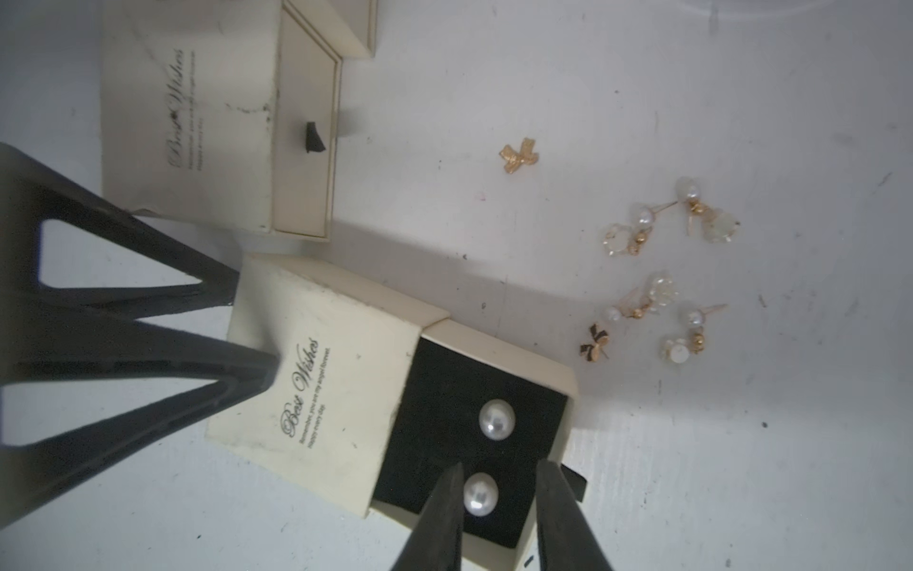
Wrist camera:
Prompt: With pixel x increasing to the right, is the pearl earring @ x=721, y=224's x-coordinate minus the image centre's x positive or negative?
A) positive
B) negative
Response: A

Prompt: Annotating this image, I draw a line starting at the gripper and ending at the pearl earring. Does it head left or right?
A) left
B) right
Response: B

